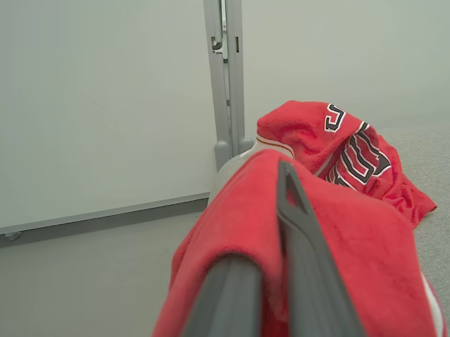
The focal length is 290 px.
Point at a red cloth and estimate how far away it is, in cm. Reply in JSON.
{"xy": [330, 141], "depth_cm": 29.0}
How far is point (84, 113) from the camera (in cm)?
63.8
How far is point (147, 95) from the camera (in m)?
0.663
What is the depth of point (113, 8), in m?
0.570
